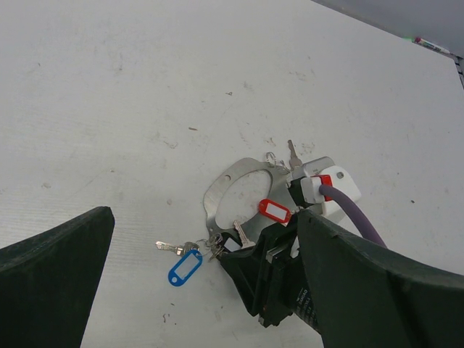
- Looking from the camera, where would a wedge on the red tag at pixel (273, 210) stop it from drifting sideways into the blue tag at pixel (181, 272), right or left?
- left
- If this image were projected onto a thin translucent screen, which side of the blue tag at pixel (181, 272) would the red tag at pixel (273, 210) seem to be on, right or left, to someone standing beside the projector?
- right
